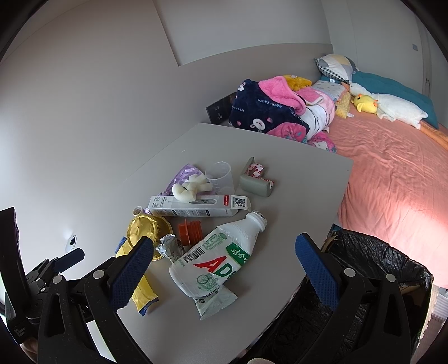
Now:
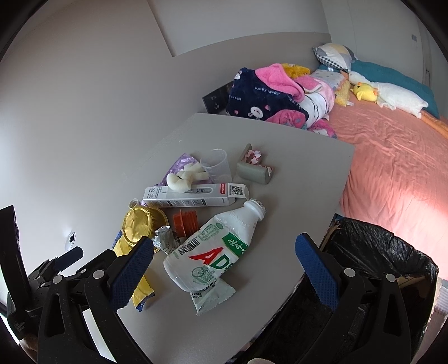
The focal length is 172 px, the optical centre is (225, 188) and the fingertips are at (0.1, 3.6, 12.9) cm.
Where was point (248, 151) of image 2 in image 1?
[251, 164]
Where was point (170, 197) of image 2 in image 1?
[175, 207]
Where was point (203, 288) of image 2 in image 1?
[207, 294]
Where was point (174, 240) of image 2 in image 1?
[178, 248]
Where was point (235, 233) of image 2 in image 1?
[238, 243]
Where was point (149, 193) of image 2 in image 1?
[154, 201]
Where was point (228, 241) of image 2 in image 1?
[231, 250]
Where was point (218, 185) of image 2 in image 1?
[222, 197]
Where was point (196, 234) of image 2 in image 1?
[201, 243]
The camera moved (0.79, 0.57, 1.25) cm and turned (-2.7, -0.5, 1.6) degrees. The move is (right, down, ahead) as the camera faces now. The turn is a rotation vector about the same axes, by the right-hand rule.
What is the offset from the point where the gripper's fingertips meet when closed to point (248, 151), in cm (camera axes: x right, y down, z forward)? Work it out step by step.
Same point in image 1: (251, 164)
Lens distortion: small
Without the rotation = (251, 164) rotated by (2.7, 0.5, -1.6) degrees = (252, 155)
Parallax in x = 252 − 248 = 4 px, too small to triangulate
Depth ≈ 28.6 cm
Right of the camera ≈ 4.0 cm
Down from the camera ≈ -6.3 cm
From the fingertips = (right, down, depth) − fingertips = (4.0, -6.3, 28.6) − (0.1, 3.6, 12.9) = (3.9, -9.9, 15.7) cm
Between the fingers? no
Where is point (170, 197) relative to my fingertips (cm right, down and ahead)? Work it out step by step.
Same point in image 1: (175, 207)
Lens distortion: small
Without the rotation = (175, 207) rotated by (2.7, 0.5, -1.6) degrees = (177, 200)
Parallax in x = 177 − 170 = 7 px, too small to triangulate
Depth ≈ 25.6 cm
Right of the camera ≈ -8.5 cm
Down from the camera ≈ 1.5 cm
From the fingertips = (right, down, depth) − fingertips = (-8.5, 1.5, 25.6) − (0.1, 3.6, 12.9) = (-8.6, -2.1, 12.7) cm
Between the fingers? no
